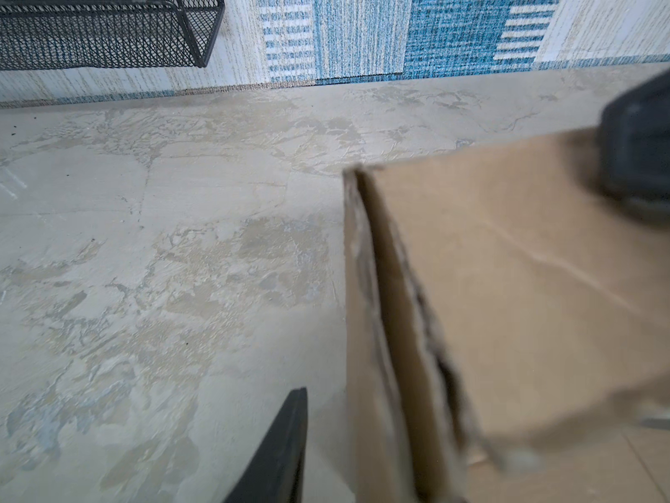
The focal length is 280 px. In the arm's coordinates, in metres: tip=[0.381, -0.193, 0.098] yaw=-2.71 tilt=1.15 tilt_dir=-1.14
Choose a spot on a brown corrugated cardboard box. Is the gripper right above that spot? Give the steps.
Brown corrugated cardboard box: at (542, 317)
Where the gripper would land: (339, 439)
Offset right in the picture ≈ 0.034 m
Offset up in the picture ≈ 0.001 m
Picture right, in the arm's axes = (cos(yaw), sin(yaw)) = (cos(-2.71), sin(-2.71)) = (-0.908, -0.418)
Picture up, in the arm's axes = (-sin(yaw), cos(yaw)) = (0.418, -0.908)
Move = offset right * picture right + offset up * picture up = 0.034 * (-0.908, -0.418) + 0.001 * (0.418, -0.908) = (-0.030, -0.015) m
New position = tip + move = (0.381, -0.193) + (-0.030, -0.015) = (0.351, -0.208) m
Length of the move = sqrt((-0.030)^2 + (-0.015)^2) = 0.034 m
Lined up (within 0.02 m)? 0.034 >= 0.02, so no
